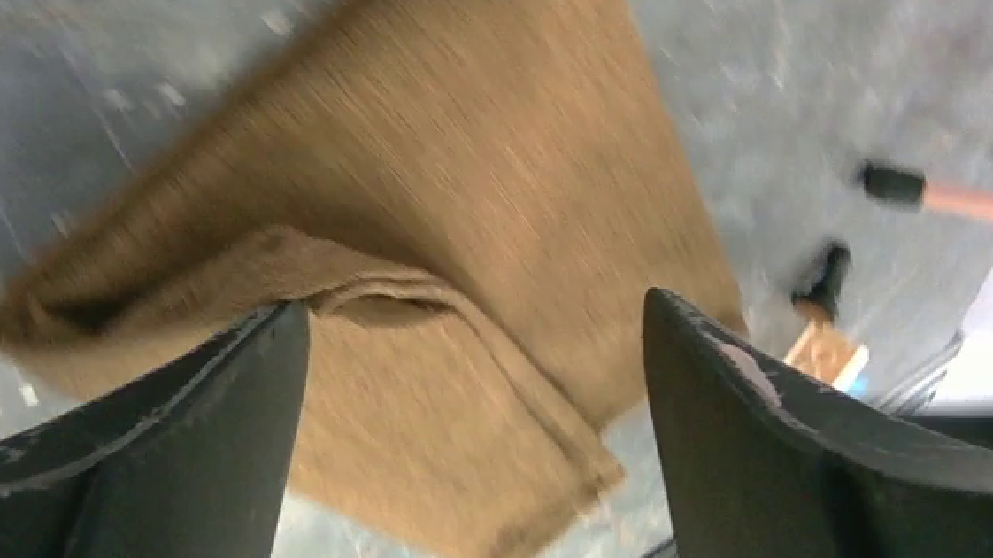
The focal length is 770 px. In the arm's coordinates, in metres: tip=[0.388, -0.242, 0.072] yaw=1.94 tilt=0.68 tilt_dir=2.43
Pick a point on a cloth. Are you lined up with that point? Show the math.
Cloth: pixel (429, 185)
Where the gripper would land if lowered vertically: (344, 185)
Error right in the image ≈ 0.024 m
Error up in the image ≈ -0.008 m
Image right, in the arm's axes = (cos(yaw), sin(yaw)) = (cos(1.94), sin(1.94)) = (-0.361, 0.933)
Image up, in the arm's axes = (-sin(yaw), cos(yaw)) = (-0.933, -0.361)
Move = error right × image right + error up × image up = 0.024 × (-0.361, 0.933) + (-0.008) × (-0.933, -0.361) = (-0.001, 0.025) m
Target = tip + move = (0.388, -0.242) + (-0.001, 0.025) = (0.387, -0.217) m
Distance to move = √((-0.001)² + 0.025²) = 0.025 m
Lined up (within 0.02 m)? 0.025 ≥ 0.02, so no
